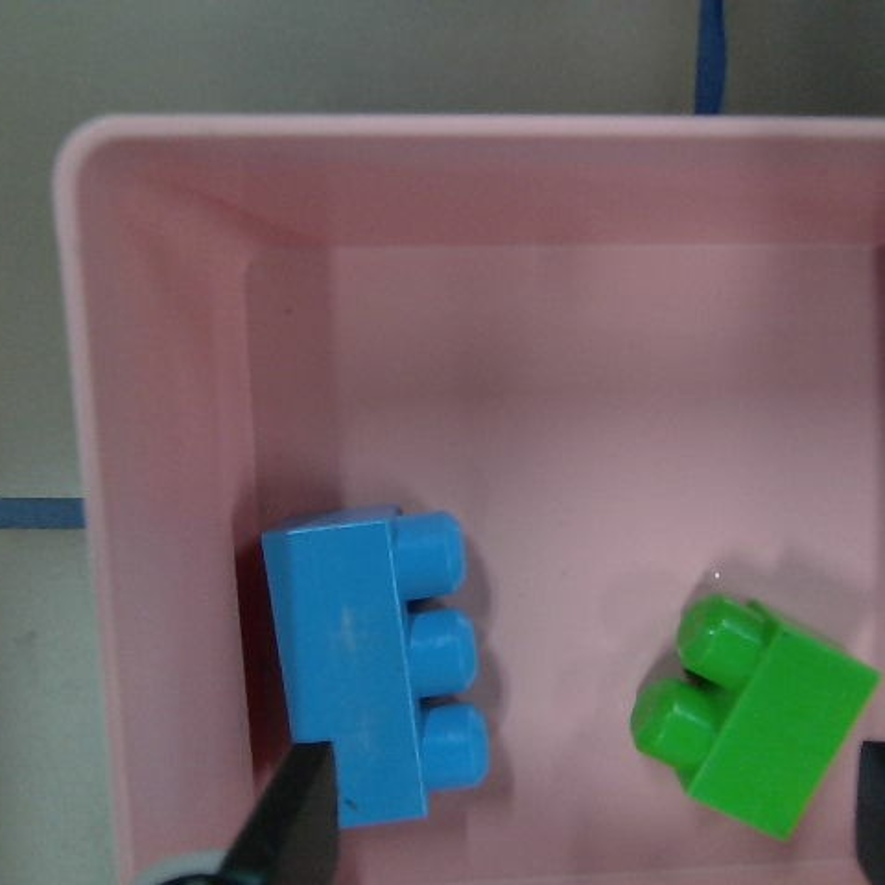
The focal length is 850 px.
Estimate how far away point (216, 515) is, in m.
0.264
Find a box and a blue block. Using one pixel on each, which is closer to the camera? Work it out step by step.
Box: pixel (797, 364), depth ≈ 31.5 cm
Blue block: pixel (367, 659), depth ≈ 27.3 cm
Compare the depths: 27.3 < 31.5
Closer to the camera: blue block
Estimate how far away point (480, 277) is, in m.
0.304
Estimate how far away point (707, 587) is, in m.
0.320
